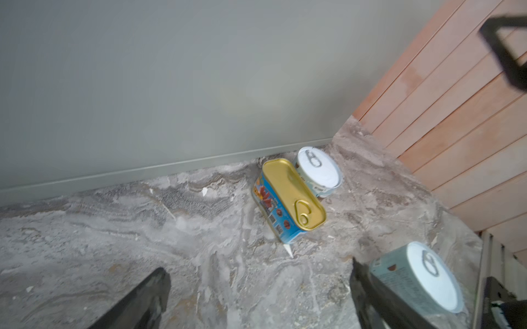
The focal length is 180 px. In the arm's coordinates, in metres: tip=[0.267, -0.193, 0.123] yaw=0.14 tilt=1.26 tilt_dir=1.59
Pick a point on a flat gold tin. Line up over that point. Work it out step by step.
Flat gold tin: pixel (291, 193)
Going straight down, the gripper lands at: (212, 315)
Gap right in the image ≈ 0.073 m
Gap up in the image ≈ 0.117 m
Image right, in the arm's axes = (cos(yaw), sin(yaw)) = (cos(0.14), sin(0.14)) = (0.990, 0.140)
Image up, in the arm's axes = (-sin(yaw), cos(yaw)) = (-0.140, 0.990)
Move = gap right × image right + gap up × image up = 0.073 × (0.990, 0.140) + 0.117 × (-0.140, 0.990) = (0.056, 0.126) m
Target = tip + move = (0.267, -0.193) + (0.056, 0.126) = (0.323, -0.067) m
Distance to move = √(0.056² + 0.126²) = 0.138 m
Already lined up (within 0.02 m)? 0.138 ≥ 0.02, so no
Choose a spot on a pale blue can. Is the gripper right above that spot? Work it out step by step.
Pale blue can: pixel (317, 170)
Going straight down, the gripper lands at: (212, 315)
Gap right in the image ≈ 0.117 m
Gap up in the image ≈ 0.158 m
Image right, in the arm's axes = (cos(yaw), sin(yaw)) = (cos(0.14), sin(0.14)) = (0.990, 0.140)
Image up, in the arm's axes = (-sin(yaw), cos(yaw)) = (-0.140, 0.990)
Move = gap right × image right + gap up × image up = 0.117 × (0.990, 0.140) + 0.158 × (-0.140, 0.990) = (0.094, 0.173) m
Target = tip + move = (0.267, -0.193) + (0.094, 0.173) = (0.361, -0.020) m
Distance to move = √(0.094² + 0.173²) = 0.197 m
Lined up (within 0.02 m)? 0.197 ≥ 0.02, so no
